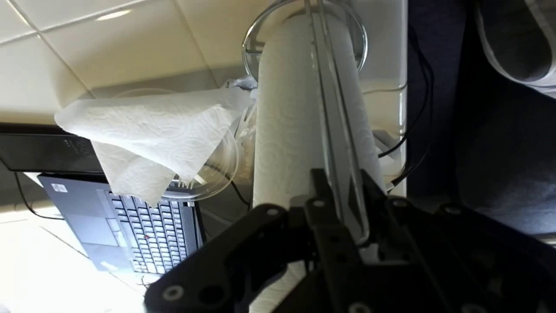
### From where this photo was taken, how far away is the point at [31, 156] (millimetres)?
444 mm

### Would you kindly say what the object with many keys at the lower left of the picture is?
It is an open laptop computer.

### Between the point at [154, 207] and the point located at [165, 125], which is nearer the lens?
The point located at [165, 125]

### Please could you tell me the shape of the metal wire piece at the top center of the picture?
A round ring

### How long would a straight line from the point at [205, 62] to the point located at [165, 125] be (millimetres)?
82 mm

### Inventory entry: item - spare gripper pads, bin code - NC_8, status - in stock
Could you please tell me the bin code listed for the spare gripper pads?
The bin code listed for the spare gripper pads is NC_8.

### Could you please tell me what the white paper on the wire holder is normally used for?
Wiping up spills and drying things

